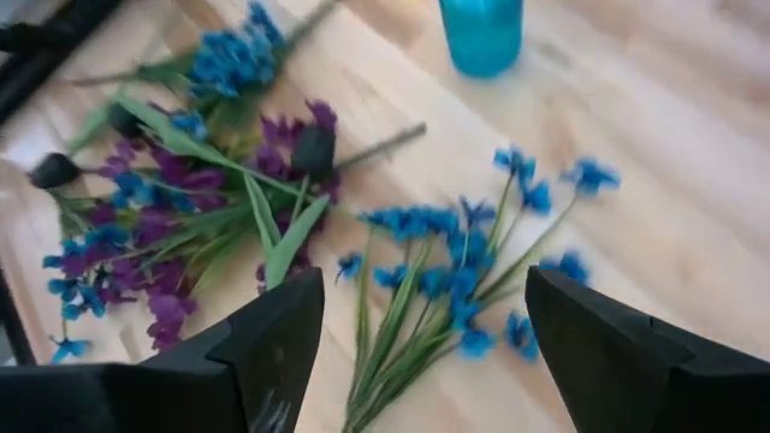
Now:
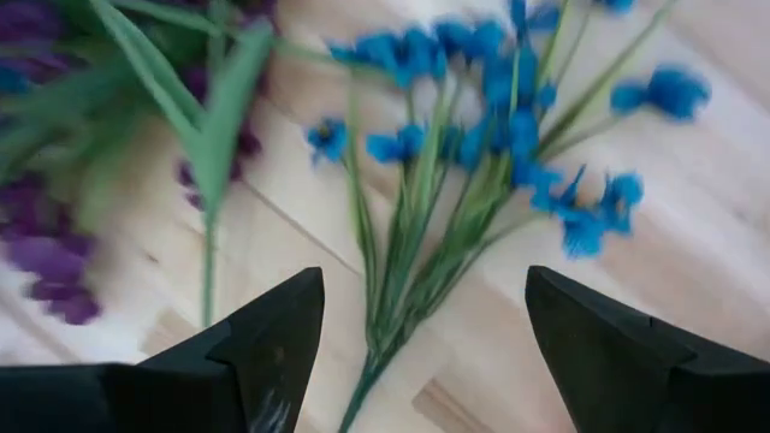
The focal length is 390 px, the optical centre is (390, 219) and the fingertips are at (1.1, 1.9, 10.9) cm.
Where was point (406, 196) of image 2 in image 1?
[391, 308]
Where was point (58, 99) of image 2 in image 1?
[208, 219]
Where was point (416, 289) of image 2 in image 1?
[386, 377]
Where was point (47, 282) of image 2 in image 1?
[160, 325]
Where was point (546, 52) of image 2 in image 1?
[492, 232]
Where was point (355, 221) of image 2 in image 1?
[356, 321]
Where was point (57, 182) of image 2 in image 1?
[190, 264]
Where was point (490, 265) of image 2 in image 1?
[443, 374]
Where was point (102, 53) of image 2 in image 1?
[240, 199]
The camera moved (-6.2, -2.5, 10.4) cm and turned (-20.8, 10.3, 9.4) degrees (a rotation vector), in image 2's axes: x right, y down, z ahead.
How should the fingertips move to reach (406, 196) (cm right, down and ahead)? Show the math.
Same point in image 1: (391, 308)
Lens distortion: small
Corrected for the turn = (391, 308) rotated by (20.8, -10.3, -9.4) degrees = (323, 170)
Disparity in x = 323 - 406 = -83 px
Pixels from centre = 323 - 390 = -67 px
Depth = (focal length * move right - pixels from centre * move ahead) / disparity = (390 * (-6.2) - (-67) * 10.4) / (-83) = (-2418 - (-696.8)) / (-83) = -1721.2 / (-83) = 20.7 cm
Right of the camera = (x - centre x) * depth / focal length = (406 - 390) * 20.7 / 390 = 0.8 cm
Down from the camera = (y - centre y) * depth / focal length = (196 - 219) * 20.7 / 390 = -1.2 cm
From the fingertips = (right, down, depth) - fingertips = (0.8, -1.2, 20.7) - (1.1, 1.9, 10.9) = (-0.3, -3.1, 9.8) cm
If I closed now, would that point be between the fingertips? no
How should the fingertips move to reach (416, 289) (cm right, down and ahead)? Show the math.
Same point in image 1: (386, 377)
Lens distortion: small
Corrected for the turn = (386, 377) rotated by (20.8, -10.3, -9.4) degrees = (331, 233)
Disparity in x = 331 - 416 = -85 px
Pixels from centre = 331 - 390 = -59 px
Depth = (focal length * move right - pixels from centre * move ahead) / disparity = (390 * (-6.2) - (-59) * 10.4) / (-85) = (-2418 - (-613.6)) / (-85) = -1804.4 / (-85) = 21.2 cm
Right of the camera = (x - centre x) * depth / focal length = (416 - 390) * 21.2 / 390 = 1.4 cm
Down from the camera = (y - centre y) * depth / focal length = (289 - 219) * 21.2 / 390 = 3.8 cm
From the fingertips = (right, down, depth) - fingertips = (1.4, 3.8, 21.2) - (1.1, 1.9, 10.9) = (0.3, 1.9, 10.3) cm
If I closed now, would that point be between the fingertips? no
